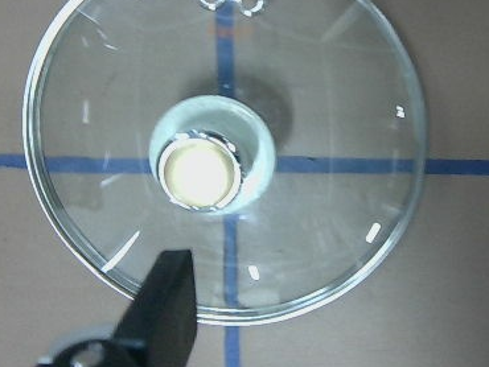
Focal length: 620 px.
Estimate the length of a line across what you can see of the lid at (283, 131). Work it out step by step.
Actual span ≈ 23.8 cm
Edges: (24, 131), (424, 131)
Span in pixels = 424 - 24 = 400 px
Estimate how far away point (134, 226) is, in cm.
38.6
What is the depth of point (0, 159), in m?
0.377
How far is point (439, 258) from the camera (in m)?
0.384
